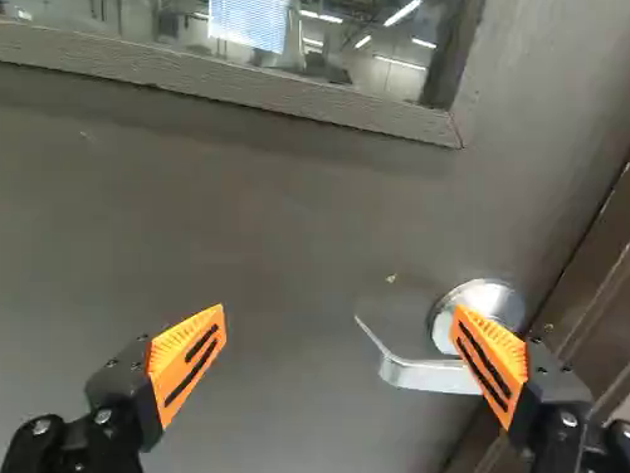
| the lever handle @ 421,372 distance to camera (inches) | 8 |
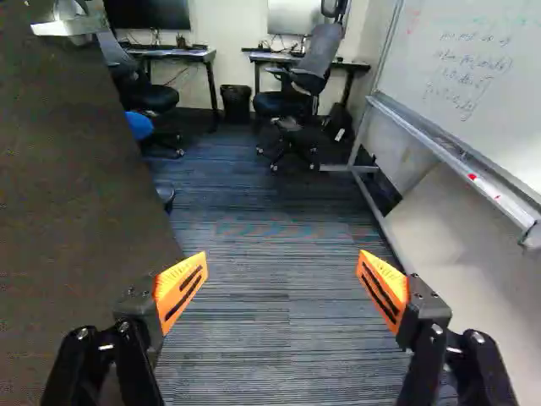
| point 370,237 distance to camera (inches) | 53 |
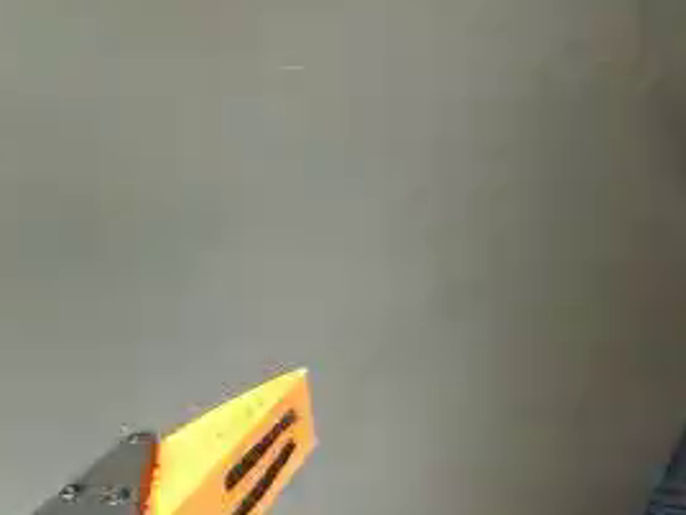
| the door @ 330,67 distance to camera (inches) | 11 |
